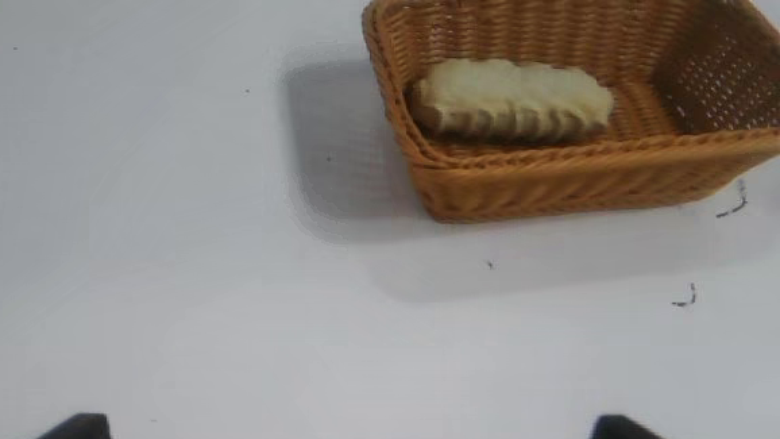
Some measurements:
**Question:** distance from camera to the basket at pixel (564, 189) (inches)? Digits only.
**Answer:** 16.1

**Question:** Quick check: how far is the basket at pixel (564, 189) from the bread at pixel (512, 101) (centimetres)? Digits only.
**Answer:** 7.4

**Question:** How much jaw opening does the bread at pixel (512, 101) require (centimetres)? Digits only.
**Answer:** 5.4

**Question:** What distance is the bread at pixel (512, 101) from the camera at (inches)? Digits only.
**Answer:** 17.4

